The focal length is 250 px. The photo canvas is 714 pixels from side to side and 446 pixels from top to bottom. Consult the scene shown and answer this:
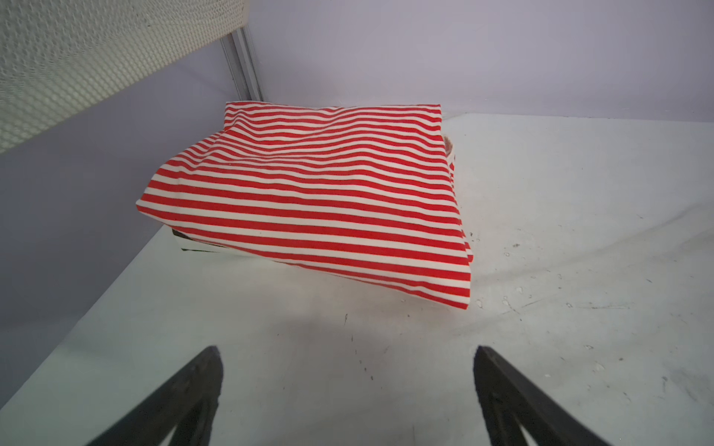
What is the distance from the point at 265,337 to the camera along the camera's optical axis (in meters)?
0.18

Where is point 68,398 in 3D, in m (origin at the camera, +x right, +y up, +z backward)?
(-0.184, -0.109, -0.163)

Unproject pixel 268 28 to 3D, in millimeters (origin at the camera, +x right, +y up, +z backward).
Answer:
(-122, 263, -368)

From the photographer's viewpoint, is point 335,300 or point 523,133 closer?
point 335,300

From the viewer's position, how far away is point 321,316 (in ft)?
0.61

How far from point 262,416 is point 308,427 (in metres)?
0.03

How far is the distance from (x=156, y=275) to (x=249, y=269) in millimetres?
84

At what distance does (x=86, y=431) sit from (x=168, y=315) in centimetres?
6.9

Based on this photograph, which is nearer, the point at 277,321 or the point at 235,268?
the point at 277,321

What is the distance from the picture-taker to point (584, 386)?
146 mm

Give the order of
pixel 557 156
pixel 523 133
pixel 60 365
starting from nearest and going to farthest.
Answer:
1. pixel 60 365
2. pixel 557 156
3. pixel 523 133

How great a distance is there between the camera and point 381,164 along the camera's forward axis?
0.21m

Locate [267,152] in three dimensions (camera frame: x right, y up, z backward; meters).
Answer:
(-0.075, 0.057, -0.225)

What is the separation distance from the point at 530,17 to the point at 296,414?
0.44m

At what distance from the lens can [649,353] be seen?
15.4 cm

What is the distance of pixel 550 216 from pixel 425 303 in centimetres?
14.9

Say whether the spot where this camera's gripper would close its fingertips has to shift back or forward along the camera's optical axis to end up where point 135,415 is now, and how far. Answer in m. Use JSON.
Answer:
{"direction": "back", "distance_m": 0.031}

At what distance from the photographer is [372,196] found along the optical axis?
0.611 ft

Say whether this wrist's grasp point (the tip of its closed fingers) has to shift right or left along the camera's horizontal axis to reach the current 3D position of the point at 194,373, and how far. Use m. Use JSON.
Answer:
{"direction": "left", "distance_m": 0.049}

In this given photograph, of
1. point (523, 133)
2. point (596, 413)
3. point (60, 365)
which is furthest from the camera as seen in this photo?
point (523, 133)

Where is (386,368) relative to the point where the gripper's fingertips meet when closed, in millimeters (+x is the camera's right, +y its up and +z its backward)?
(23, -38, -66)

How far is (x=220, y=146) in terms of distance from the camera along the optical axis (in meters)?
0.22

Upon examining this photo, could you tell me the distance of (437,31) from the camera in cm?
32.9

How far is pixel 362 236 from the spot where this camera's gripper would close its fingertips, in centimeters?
8.9

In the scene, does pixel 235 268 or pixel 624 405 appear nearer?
pixel 624 405

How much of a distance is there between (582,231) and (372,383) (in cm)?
21.5

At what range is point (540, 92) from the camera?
0.35 metres
